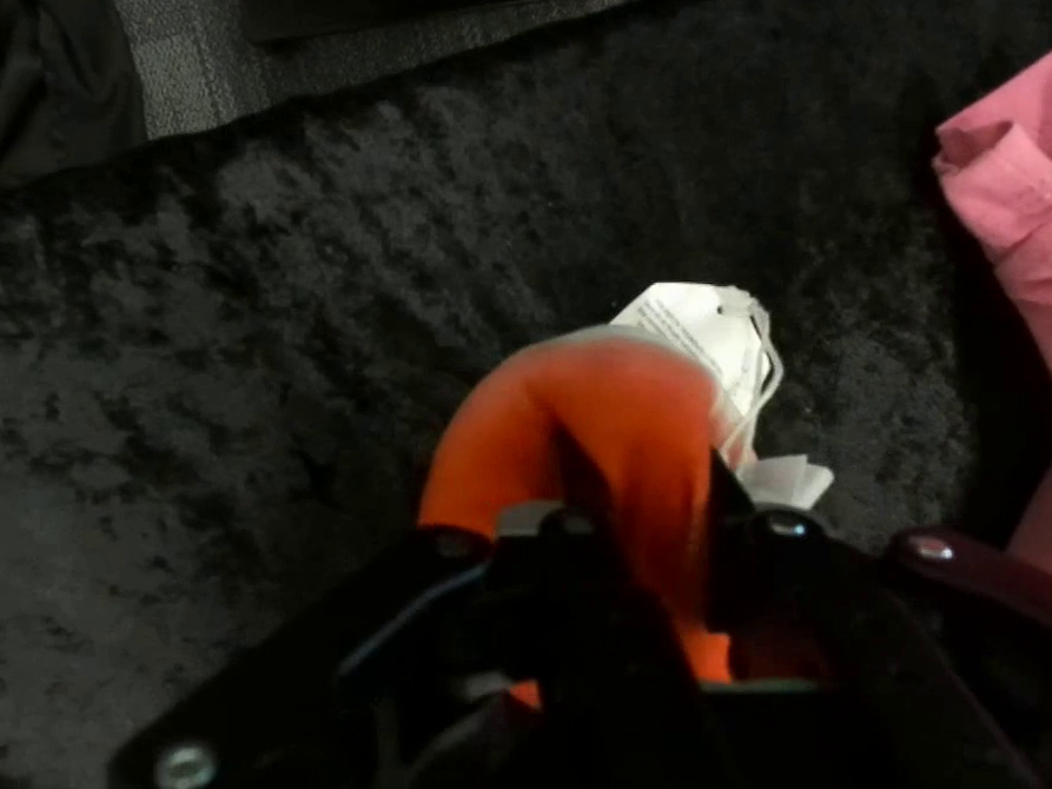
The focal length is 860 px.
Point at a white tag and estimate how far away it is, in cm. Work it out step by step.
Position in the image: (697, 323)
Edges: (650, 287), (768, 371)
Apparent size = sqrt((768 - 650)**2 + (371 - 287)**2) = 145 px
Real size ~ 3.6 cm
Distance from the camera = focal length * real size / apparent size = 860 * 3.6 / 145 = 21.4 cm
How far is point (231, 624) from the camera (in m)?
0.208
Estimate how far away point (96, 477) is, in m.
0.197
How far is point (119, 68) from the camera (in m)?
0.966
